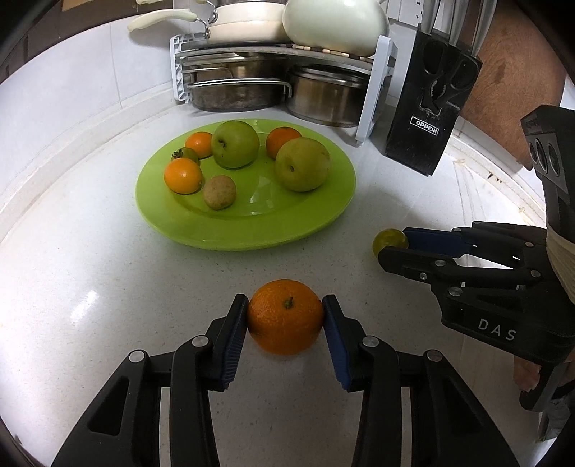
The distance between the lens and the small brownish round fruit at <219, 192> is 168 mm.
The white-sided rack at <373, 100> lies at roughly 217 mm from the camera.
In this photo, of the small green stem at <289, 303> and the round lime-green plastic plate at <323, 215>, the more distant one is the round lime-green plastic plate.
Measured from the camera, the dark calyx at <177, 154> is 189 mm away.
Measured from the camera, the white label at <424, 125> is 223 mm away.
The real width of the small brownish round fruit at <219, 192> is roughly 28 mm.
